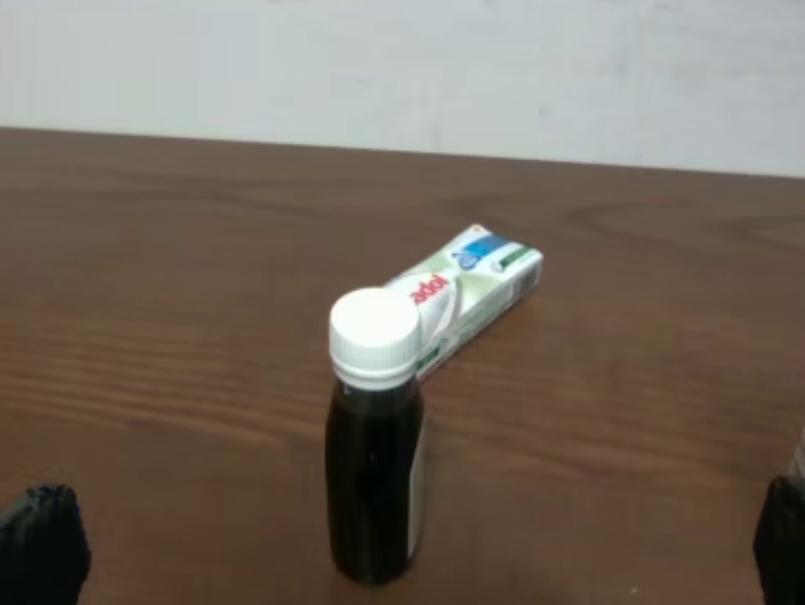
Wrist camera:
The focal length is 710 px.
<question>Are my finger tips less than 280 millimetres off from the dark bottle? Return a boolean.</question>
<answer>True</answer>
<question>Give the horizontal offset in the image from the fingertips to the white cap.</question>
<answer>7 millimetres left.</answer>
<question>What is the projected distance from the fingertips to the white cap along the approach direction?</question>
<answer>Around 122 millimetres.</answer>
